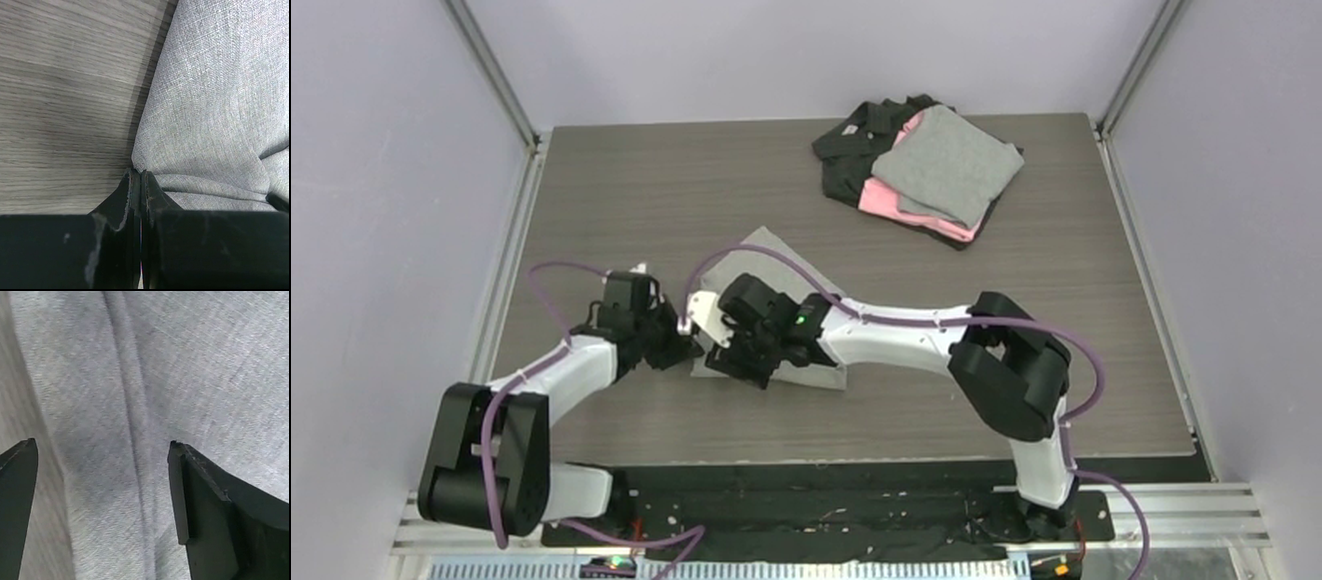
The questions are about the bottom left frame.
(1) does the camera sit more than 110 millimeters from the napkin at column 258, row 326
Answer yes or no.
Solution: yes
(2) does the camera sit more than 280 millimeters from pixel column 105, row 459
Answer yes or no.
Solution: no
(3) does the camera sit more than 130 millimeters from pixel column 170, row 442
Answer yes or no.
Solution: yes
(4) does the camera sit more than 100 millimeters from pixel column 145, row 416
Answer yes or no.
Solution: yes
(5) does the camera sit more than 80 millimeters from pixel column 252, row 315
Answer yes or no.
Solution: yes
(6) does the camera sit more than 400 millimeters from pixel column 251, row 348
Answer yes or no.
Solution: no
